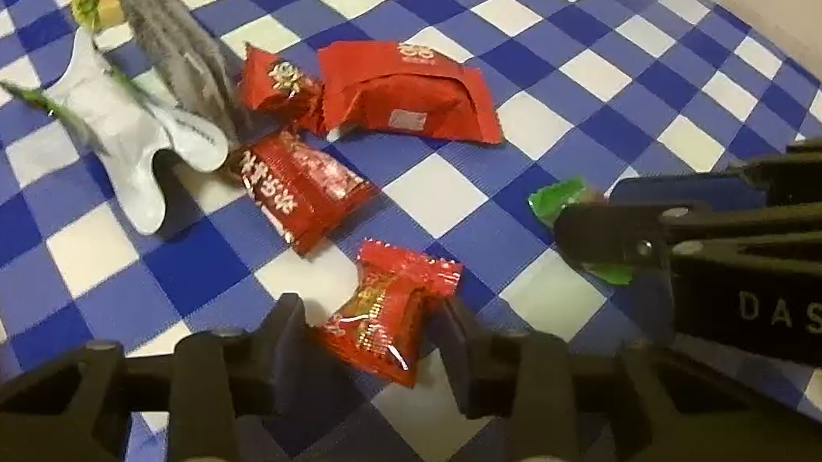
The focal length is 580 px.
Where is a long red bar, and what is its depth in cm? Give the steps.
Location: (297, 187)
Edge pixels: (266, 212), (329, 154)
Span in the image = √((329 - 266)² + (212 - 154)²) = 86 px
True span ≈ 2.8 cm
Depth = focal length × true span / span in the image = 580 × 2.8 / 86 = 18.9 cm
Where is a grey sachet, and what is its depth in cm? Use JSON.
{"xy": [181, 48], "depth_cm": 18.9}
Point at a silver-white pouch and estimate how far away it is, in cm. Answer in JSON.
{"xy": [119, 125], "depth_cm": 18.7}
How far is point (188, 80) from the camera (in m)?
0.185
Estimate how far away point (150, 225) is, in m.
0.173
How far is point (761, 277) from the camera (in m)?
0.088
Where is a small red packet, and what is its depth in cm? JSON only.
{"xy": [278, 79], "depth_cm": 20.7}
